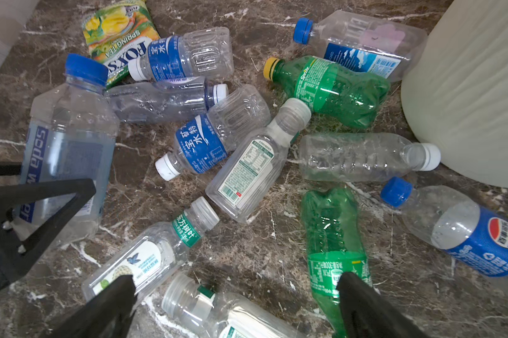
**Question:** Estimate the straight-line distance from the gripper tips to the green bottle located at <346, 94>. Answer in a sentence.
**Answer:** The green bottle located at <346, 94> lies roughly 24.0 cm from the fingertips.

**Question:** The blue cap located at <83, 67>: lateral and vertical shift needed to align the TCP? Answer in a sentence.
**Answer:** Centering the claw on the blue cap located at <83, 67> means moving it 13.3 cm to the left and 7.6 cm up.

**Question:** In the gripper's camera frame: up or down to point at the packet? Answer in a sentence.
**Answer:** In this camera frame, the fingers aim at the packet once they move up.

